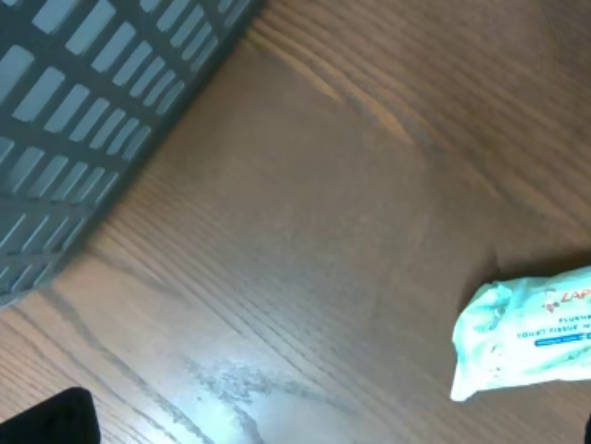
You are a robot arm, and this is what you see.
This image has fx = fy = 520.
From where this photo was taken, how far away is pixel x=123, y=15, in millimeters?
238 mm.
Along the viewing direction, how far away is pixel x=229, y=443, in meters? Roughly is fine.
0.37 m.
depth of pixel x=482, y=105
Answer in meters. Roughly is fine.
0.36 m.
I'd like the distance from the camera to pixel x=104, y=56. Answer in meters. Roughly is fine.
0.25 m.
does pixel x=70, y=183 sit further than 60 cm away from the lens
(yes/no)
No.
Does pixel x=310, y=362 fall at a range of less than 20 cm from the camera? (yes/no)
No.
